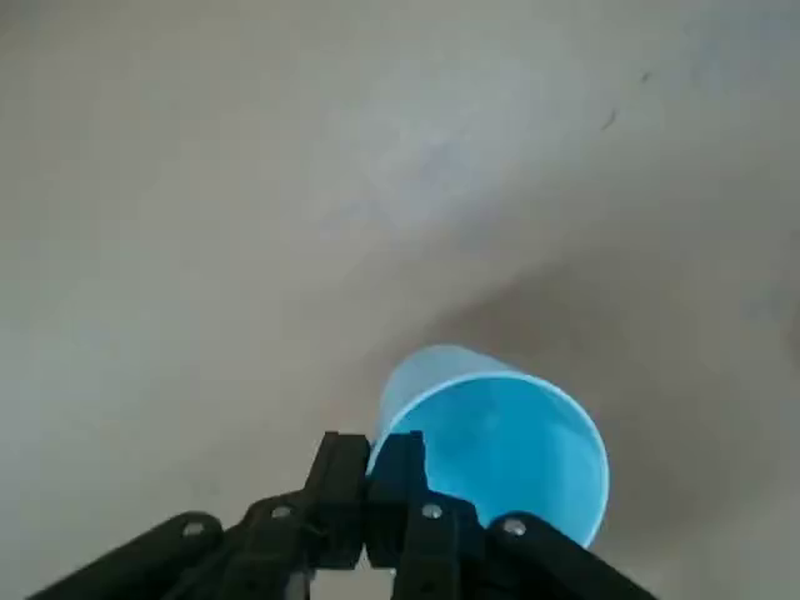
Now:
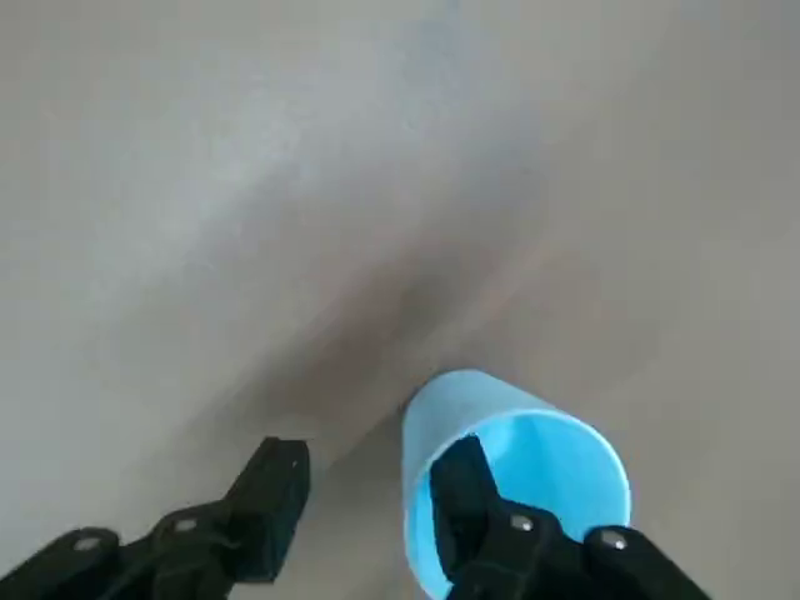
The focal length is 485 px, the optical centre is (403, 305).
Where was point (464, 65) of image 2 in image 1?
[457, 167]
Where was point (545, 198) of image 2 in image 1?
[492, 252]
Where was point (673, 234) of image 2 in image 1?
[575, 293]
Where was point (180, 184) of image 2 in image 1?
[292, 203]
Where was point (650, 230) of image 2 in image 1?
[559, 287]
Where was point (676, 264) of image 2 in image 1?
[574, 313]
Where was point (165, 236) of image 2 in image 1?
[279, 228]
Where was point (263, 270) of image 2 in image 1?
[323, 256]
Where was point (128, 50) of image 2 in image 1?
[282, 133]
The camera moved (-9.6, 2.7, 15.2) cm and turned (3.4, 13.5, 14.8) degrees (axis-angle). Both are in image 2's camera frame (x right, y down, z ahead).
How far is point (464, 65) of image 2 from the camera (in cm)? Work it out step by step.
In image 1: (457, 167)
Lens distortion: small
With the camera's turn undone = (457, 167) rotated by (-3.4, -13.5, -14.8) degrees = (310, 202)
Parallax in x = 310 - 464 = -154 px
Pixels from centre = 310 - 403 = -93 px
Depth = (focal length · move right - pixels from centre · move ahead) / parallax = (485 · (-9.6) - (-93) · 15.2) / (-154) = (-4656 - (-1413.6)) / (-154) = -3242.4 / (-154) = 21.1 cm
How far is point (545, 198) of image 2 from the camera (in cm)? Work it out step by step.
In image 1: (492, 252)
Lens distortion: small
With the camera's turn undone = (492, 252) rotated by (-3.4, -13.5, -14.8) degrees = (365, 275)
Parallax in x = 365 - 545 = -180 px
Pixels from centre = 365 - 403 = -38 px
Depth = (focal length · move right - pixels from centre · move ahead) / parallax = (485 · (-9.6) - (-38) · 15.2) / (-180) = (-4656 - (-577.6)) / (-180) = -4078.4 / (-180) = 22.7 cm
